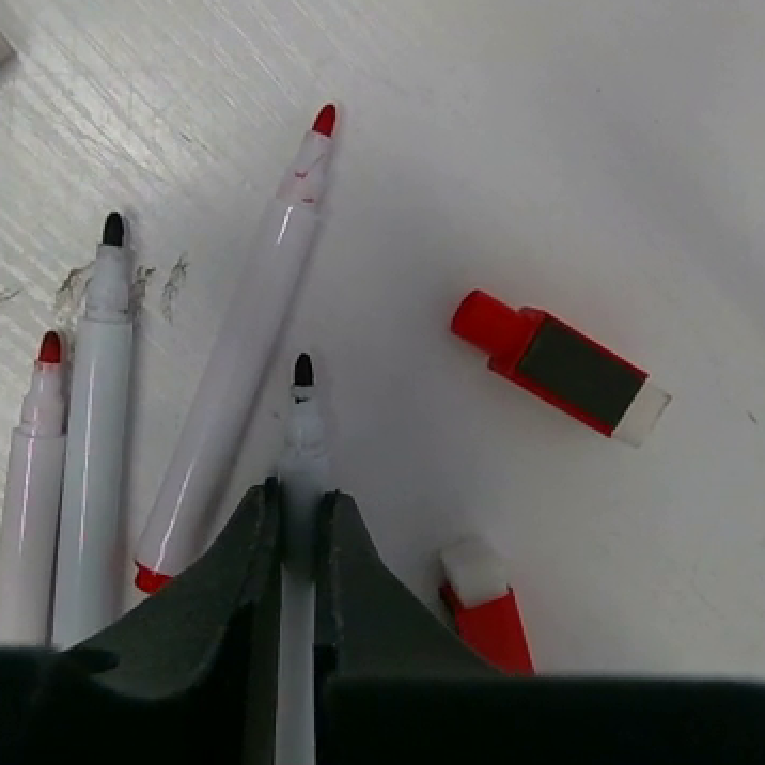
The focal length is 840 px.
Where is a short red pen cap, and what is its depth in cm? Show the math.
Pixel: (488, 323)
Endpoints: (460, 307), (521, 343)
Span in the image = sqrt((521 - 460)**2 + (343 - 307)**2) = 71 px
Actual span ~ 1.2 cm
Depth = focal length * actual span / span in the image = 840 * 1.2 / 71 = 14.2 cm
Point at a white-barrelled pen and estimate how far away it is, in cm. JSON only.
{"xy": [24, 586], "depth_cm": 14.5}
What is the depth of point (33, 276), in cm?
14.0
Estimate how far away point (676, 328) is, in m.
0.16
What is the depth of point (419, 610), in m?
0.09
